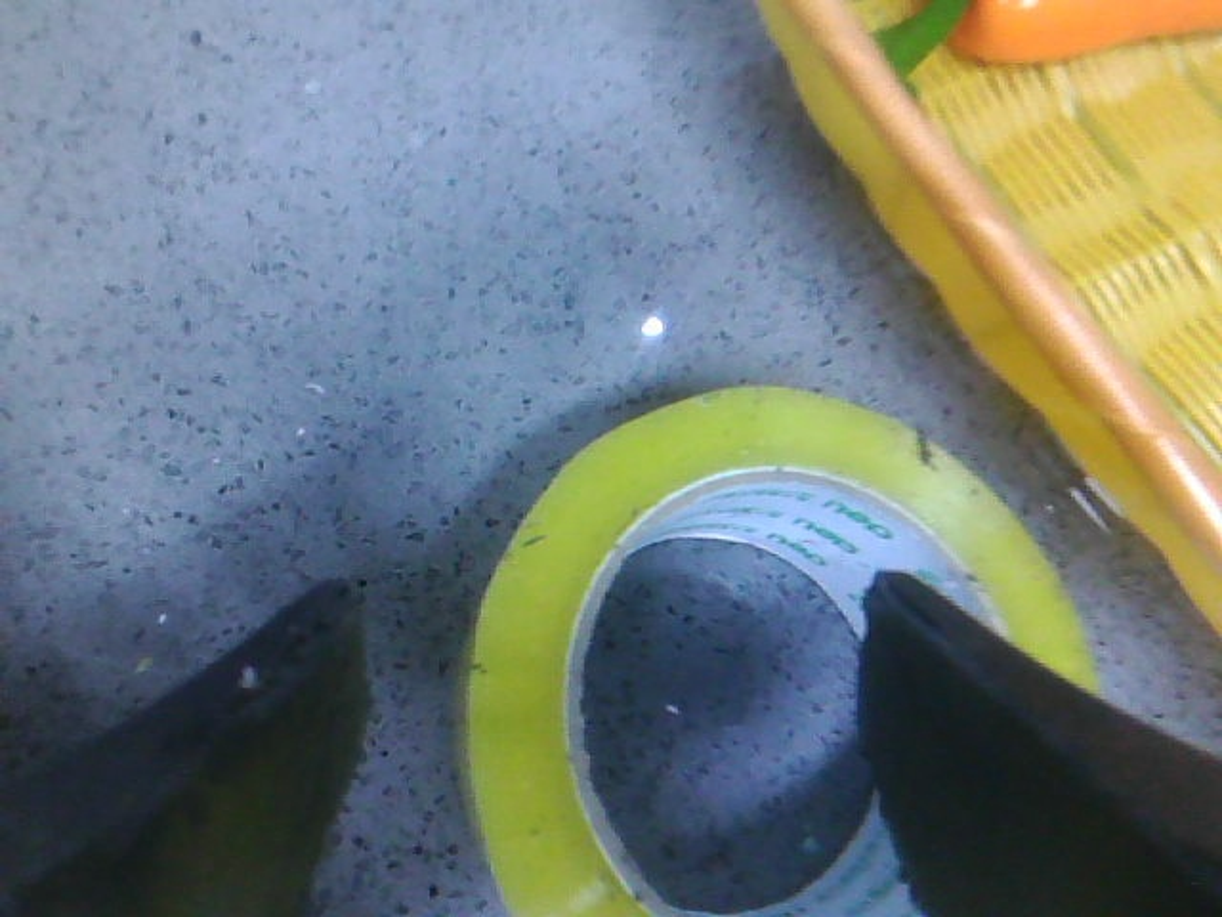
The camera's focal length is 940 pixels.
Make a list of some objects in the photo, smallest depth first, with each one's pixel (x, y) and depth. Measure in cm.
- yellow tape roll: [842, 493], 17.4 cm
- yellow plastic basket: [1066, 216], 24.4 cm

